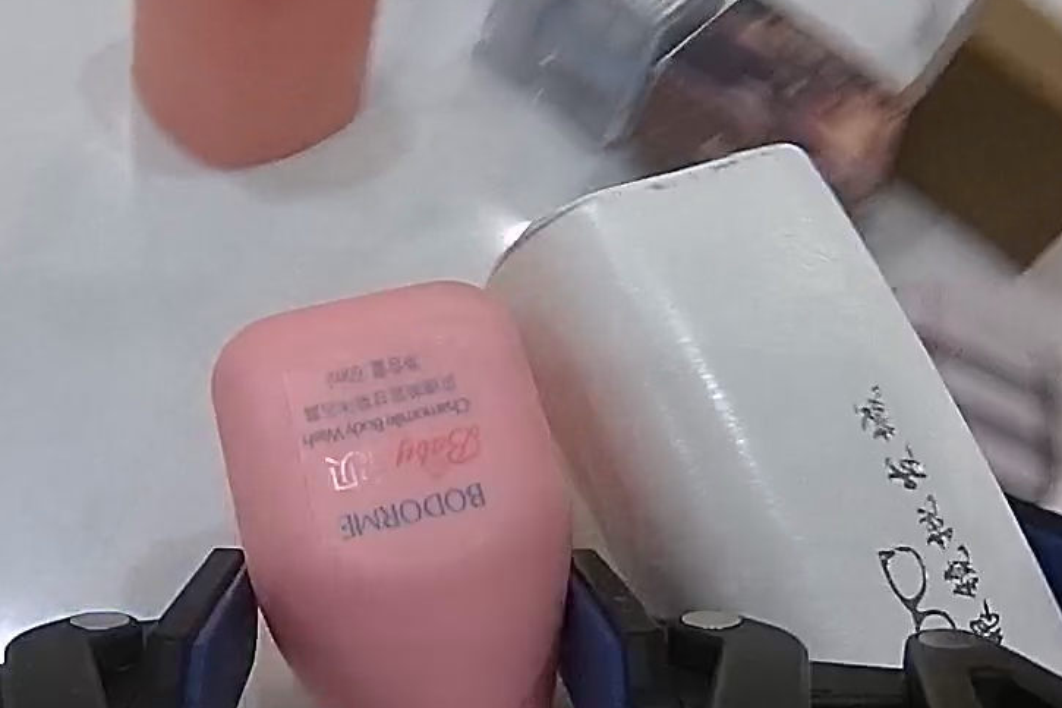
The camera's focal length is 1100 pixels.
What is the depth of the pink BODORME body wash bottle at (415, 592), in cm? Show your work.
Real span ≈ 3.6 cm
Opposite edges: (268, 624), (568, 561)
Apparent span = √((568 - 268)² + (624 - 561)²) = 307 px
Distance from the camera = focal length × real span / apparent span = 1100 × 3.6 / 307 = 12.9 cm
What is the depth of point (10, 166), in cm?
23.6
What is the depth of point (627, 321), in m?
0.153
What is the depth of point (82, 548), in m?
0.196
